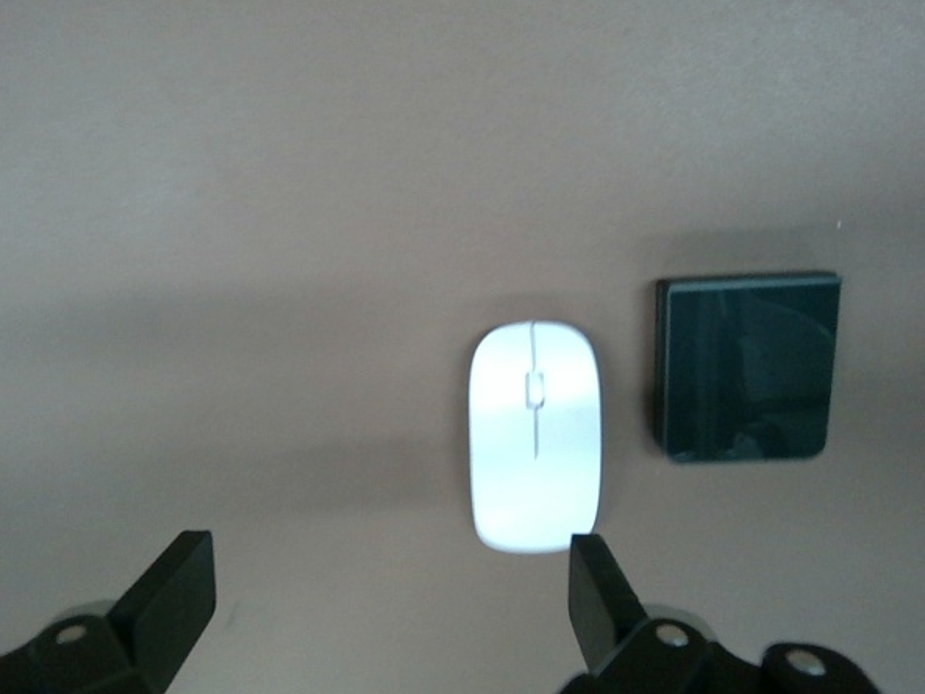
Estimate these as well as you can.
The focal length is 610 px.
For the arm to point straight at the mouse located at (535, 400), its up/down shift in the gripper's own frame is 1.1 in up.
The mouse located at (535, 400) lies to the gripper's right.
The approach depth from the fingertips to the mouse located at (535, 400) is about 3.8 in.
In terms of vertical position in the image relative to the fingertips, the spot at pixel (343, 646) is further down.
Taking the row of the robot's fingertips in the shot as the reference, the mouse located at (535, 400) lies above it.
